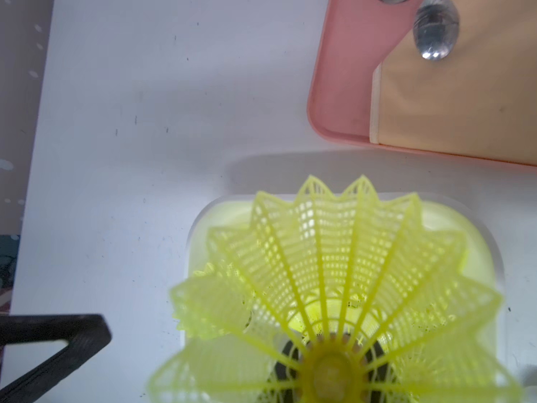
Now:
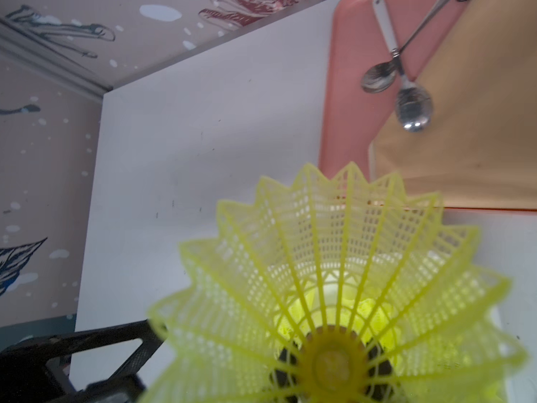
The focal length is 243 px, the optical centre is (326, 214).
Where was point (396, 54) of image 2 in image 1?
out of view
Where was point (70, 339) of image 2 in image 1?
moved
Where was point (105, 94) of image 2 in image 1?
out of view
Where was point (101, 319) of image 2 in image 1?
[47, 243]
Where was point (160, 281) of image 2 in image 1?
[116, 208]
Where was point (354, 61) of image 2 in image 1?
out of view
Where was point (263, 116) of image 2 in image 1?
[252, 25]
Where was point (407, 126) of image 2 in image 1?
[424, 54]
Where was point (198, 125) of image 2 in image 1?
[173, 29]
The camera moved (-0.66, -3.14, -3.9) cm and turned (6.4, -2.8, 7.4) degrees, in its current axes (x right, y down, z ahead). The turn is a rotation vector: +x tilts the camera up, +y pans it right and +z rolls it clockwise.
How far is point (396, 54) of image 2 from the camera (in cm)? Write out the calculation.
Match in image 1: out of view, so can't triangulate
Depth ≈ 28.8 cm
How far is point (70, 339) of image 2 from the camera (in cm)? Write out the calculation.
Match in image 1: it moved, so can't triangulate
Depth ≈ 14.5 cm
